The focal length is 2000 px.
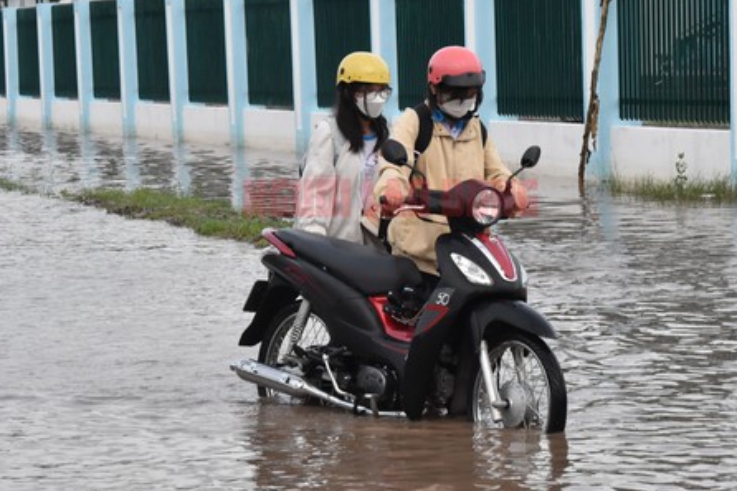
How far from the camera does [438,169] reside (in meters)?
7.99

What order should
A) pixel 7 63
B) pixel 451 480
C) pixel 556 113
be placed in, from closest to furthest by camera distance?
pixel 451 480, pixel 556 113, pixel 7 63

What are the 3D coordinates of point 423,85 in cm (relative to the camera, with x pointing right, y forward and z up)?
(66, 2382, 191)

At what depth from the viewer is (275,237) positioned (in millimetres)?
8365

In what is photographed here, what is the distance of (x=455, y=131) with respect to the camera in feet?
26.2

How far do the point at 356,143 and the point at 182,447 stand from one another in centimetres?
158

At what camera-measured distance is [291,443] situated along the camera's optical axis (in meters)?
7.71

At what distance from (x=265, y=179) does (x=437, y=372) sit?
1437 cm

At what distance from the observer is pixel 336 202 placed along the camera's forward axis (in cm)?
850

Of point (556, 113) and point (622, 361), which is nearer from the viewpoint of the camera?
point (622, 361)

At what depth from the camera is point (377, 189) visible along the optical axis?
25.0ft

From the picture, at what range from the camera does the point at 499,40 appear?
2185cm

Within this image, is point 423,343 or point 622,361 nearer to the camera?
point 423,343

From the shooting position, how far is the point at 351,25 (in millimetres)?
26026

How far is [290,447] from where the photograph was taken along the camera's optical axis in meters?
7.64

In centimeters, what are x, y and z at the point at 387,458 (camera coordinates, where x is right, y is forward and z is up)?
(7, 733, -78)

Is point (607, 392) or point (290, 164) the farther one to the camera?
point (290, 164)

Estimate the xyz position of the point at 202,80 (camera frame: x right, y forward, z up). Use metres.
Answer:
(-2.63, 31.64, 2.62)

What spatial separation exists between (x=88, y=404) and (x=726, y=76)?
407 inches

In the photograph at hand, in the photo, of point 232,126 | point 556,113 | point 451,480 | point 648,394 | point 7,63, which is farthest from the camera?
point 7,63

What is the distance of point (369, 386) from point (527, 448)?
91 cm

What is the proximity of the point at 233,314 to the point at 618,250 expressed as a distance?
347 centimetres

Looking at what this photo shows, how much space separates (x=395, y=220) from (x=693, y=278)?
4434 millimetres
